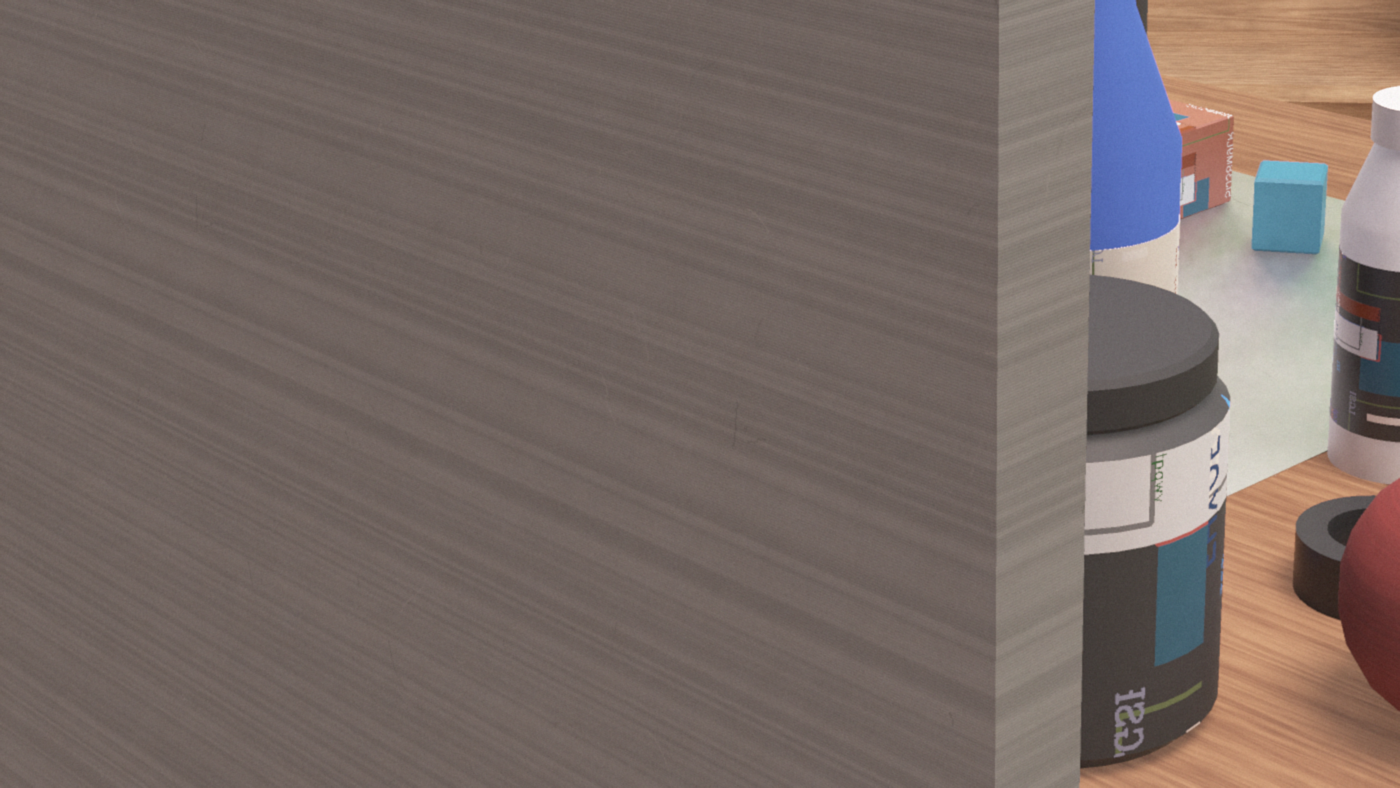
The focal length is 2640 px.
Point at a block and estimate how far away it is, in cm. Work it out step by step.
Position in the image: (1289, 207)
Endpoints: (1286, 252), (1291, 162)
Size in the image = √((1291 − 1286)² + (252 − 162)²) = 90 px
True size ≈ 3.6 cm
Depth = focal length × true size / size in the image = 2640 × 3.6 / 90 = 105.6 cm
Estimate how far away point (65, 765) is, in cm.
66.4
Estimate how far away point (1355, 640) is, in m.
0.698
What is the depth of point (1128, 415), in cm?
66.2
